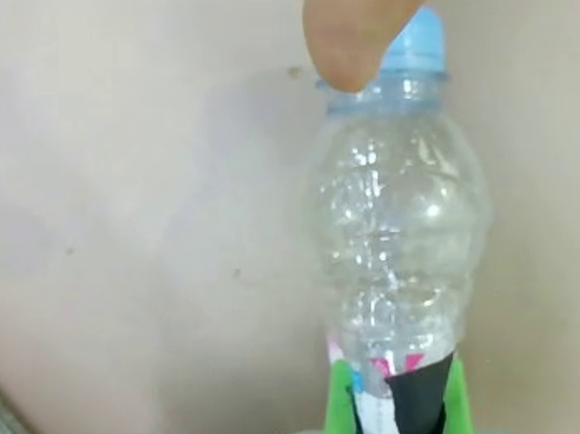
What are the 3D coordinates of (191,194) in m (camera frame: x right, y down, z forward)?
(-0.029, -0.007, 0.179)

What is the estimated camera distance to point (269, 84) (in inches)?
6.94

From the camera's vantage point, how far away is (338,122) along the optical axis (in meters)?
0.143

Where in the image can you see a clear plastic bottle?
[395,231]

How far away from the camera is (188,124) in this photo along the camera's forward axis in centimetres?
17.7

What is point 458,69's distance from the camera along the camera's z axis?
175 mm

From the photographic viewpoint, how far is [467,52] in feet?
0.573

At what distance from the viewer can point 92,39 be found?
0.575ft

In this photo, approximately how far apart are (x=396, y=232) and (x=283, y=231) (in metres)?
0.055

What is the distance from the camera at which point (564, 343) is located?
183mm

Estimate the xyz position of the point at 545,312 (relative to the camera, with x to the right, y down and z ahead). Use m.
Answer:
(0.081, 0.030, 0.182)

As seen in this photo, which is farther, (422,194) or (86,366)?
(86,366)

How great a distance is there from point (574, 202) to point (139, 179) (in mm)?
133

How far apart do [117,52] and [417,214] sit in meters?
0.103

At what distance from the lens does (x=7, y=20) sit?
17.5cm

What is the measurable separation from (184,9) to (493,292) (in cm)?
12.7

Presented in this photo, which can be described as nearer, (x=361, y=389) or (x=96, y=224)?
(x=361, y=389)
